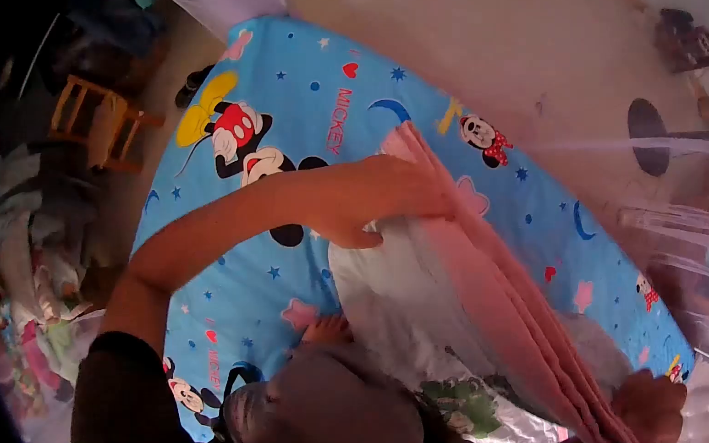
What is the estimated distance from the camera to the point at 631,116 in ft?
2.721

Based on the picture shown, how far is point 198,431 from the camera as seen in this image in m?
0.551

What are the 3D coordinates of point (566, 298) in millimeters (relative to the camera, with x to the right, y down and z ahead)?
(444, 164, 458)

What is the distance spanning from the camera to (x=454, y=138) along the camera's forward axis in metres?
0.467

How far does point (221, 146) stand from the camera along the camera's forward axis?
46.3 cm

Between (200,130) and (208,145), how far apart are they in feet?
0.119

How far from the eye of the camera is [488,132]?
45.6 centimetres

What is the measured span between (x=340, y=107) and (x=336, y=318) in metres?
0.386

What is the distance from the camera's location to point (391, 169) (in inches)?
10.20

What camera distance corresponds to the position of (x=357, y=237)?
25.6 centimetres

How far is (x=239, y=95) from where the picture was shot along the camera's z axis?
1.500 feet

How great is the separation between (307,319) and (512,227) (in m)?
0.425

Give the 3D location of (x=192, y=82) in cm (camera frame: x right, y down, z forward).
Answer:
(-65.1, -53.1, 86.7)

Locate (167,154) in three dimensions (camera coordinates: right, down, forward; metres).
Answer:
(-0.382, -0.135, 0.466)

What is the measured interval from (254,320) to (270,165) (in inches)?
11.59

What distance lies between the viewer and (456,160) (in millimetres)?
478

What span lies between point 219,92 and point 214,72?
59 millimetres
